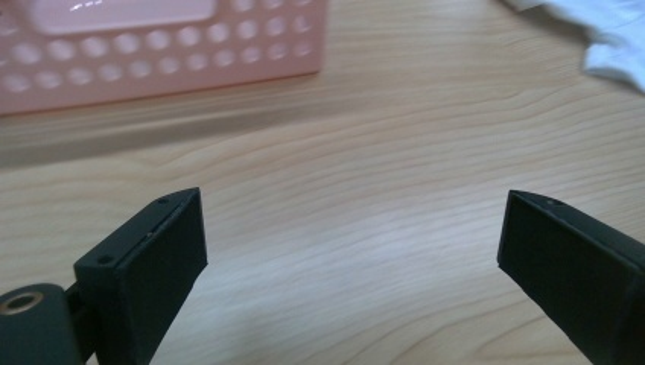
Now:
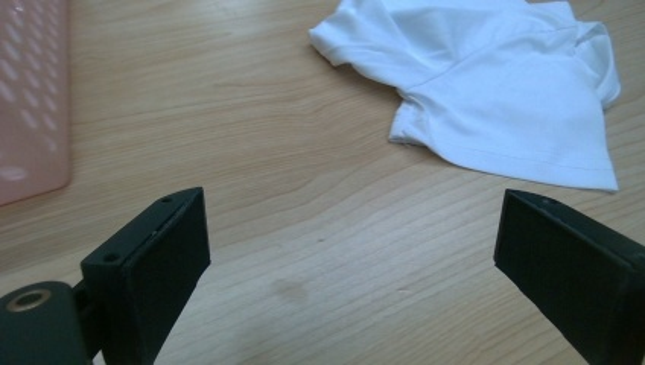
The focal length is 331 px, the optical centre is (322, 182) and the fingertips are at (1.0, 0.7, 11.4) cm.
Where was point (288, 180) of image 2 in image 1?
[499, 90]
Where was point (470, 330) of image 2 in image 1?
out of view
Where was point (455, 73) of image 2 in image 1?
out of view
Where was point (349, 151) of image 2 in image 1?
[548, 76]
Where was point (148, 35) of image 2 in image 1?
out of view
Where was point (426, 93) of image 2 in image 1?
[623, 34]
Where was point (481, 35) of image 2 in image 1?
out of view
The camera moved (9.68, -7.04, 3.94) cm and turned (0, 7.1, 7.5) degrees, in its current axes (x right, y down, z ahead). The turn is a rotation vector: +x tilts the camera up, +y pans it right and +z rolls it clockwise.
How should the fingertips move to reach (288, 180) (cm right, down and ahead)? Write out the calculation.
Match in image 1: (499, 90)
Lens distortion: small
Corrected for the turn = (499, 90) rotated by (0, -7.1, -7.5) degrees = (437, 76)
Disparity in x = 437 − 288 = 149 px
Pixels from centre = 437 − 322 = 115 px
Depth = (focal length × move right − pixels from centre × move ahead) ÷ disparity = (331 × 9.68 − 115 × 3.94) ÷ 149 = (3204.08 − 453.1) ÷ 149 = 2750.98 ÷ 149 = 18.5 cm
Right of the camera = (x − centre x) × depth ÷ focal length = (288 − 322) × 18.5 ÷ 331 = -1.9 cm
Down from the camera = (y − centre y) × depth ÷ focal length = (180 − 182) × 18.5 ÷ 331 = -0.1 cm
From the fingertips = (right, down, depth) − fingertips = (-1.9, -0.1, 18.5) − (1.0, 0.7, 11.4) = (-2.9, -0.8, 7.1) cm
Between the fingers? no
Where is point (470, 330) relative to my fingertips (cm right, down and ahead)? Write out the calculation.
Match in image 1: out of view, so can't triangulate
Depth by eye ≈ 14.3 cm
Right of the camera = (x − centre x) × depth ÷ focal length = (470 − 322) × 14.3 ÷ 331 = 6.4 cm
Down from the camera = (y − centre y) × depth ÷ focal length = (330 − 182) × 14.3 ÷ 331 = 6.4 cm
From the fingertips = (right, down, depth) − fingertips = (6.4, 6.4, 14.3) − (1.0, 0.7, 11.4) = (5.4, 5.7, 2.9) cm
Between the fingers? no
